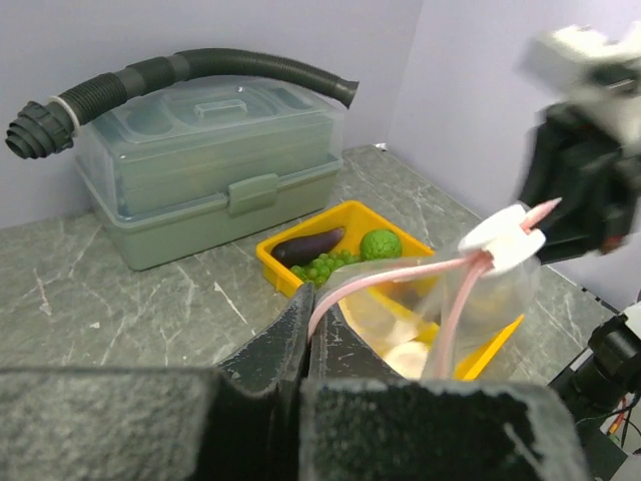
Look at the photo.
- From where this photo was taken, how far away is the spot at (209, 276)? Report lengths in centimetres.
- The spot at (209, 276) sits about 71.1 centimetres away.
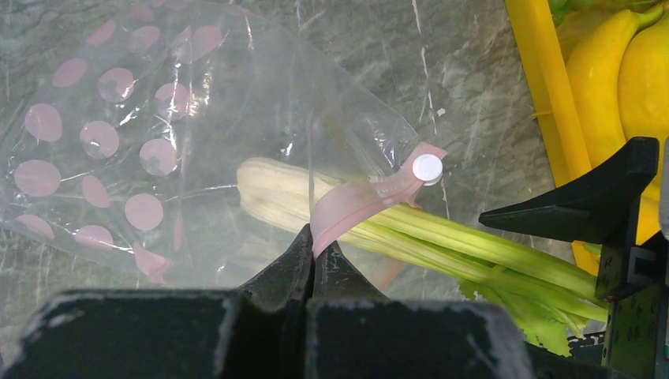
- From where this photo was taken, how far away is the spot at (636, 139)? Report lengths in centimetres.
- The spot at (636, 139) sits about 16.3 centimetres away.
